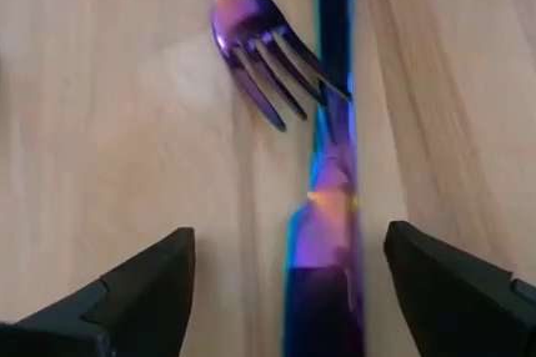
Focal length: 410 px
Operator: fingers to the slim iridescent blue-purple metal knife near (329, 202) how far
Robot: around 1.6 cm
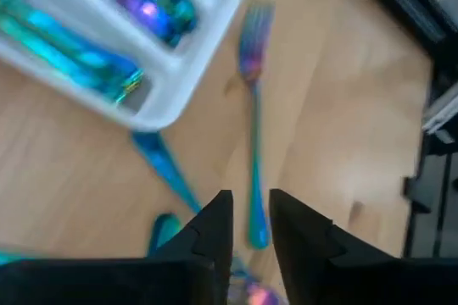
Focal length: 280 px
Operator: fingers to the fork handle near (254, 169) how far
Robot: around 11.7 cm
